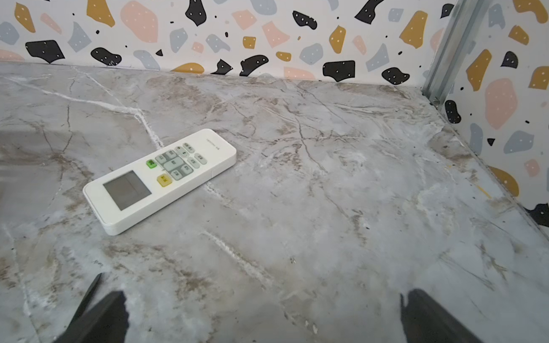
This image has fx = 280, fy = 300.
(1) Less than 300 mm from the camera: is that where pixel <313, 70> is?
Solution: no
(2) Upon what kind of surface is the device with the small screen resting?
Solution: The device is resting on a grey, marble-patterned surface.
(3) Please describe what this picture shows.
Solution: A white remote control lies on a grey marbled surface bordered by white panels with a colourful terrazzo-like pattern, with dark gripper tips visible at the lower edge.
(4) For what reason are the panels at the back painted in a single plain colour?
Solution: The panels at the back are not plain, as they bear irregular patches of several colours on a white background.
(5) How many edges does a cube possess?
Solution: Twelve edges.
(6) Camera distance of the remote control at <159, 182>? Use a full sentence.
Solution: The remote control at <159, 182> has a depth from the camera of 245 mm.
